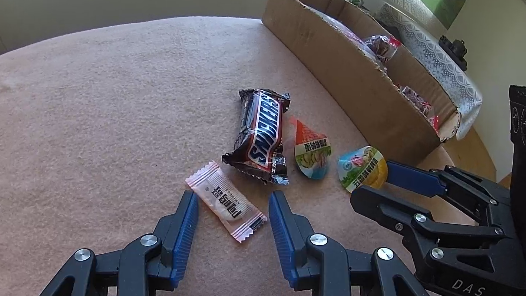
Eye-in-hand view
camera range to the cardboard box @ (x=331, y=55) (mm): 194
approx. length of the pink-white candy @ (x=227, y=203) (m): 0.049
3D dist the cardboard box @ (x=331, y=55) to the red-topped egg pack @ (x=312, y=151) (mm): 111
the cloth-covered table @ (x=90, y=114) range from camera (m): 0.140
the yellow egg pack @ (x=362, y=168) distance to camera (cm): 14.8
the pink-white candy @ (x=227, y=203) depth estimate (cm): 12.7
